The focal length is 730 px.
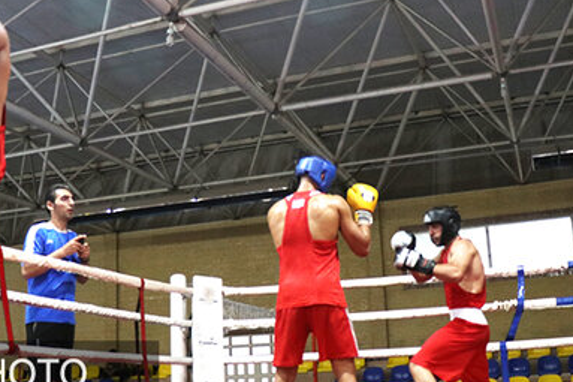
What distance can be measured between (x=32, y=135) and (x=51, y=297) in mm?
9375

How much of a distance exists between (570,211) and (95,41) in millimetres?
7968

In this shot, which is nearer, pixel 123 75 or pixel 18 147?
pixel 123 75

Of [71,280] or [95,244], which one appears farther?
[95,244]

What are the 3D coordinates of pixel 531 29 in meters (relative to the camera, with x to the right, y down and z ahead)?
(3.34, -2.20, 10.09)

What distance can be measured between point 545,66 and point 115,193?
27.9 ft

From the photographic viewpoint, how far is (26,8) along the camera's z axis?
26.0ft

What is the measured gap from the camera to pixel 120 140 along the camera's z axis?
13.0 metres

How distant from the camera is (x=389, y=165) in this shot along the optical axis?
12812 mm

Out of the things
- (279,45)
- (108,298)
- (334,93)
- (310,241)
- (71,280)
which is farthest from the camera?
(108,298)

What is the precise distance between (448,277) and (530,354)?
30.0 ft

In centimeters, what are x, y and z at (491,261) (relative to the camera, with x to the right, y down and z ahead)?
(340, 117, 1224)

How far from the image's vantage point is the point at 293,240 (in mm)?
3247

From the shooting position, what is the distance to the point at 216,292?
4567 millimetres

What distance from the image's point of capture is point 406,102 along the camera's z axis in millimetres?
12239

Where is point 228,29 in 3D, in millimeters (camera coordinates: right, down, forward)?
(-745, -2055, 9338)

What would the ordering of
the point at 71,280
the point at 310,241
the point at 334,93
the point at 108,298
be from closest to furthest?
the point at 310,241, the point at 71,280, the point at 334,93, the point at 108,298

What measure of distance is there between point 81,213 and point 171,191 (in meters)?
1.86

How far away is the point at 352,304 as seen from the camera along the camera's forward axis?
13025 millimetres

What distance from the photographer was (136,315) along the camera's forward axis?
3.87 metres

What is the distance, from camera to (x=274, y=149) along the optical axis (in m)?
13.5

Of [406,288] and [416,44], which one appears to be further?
[406,288]

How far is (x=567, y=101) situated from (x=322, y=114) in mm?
4047
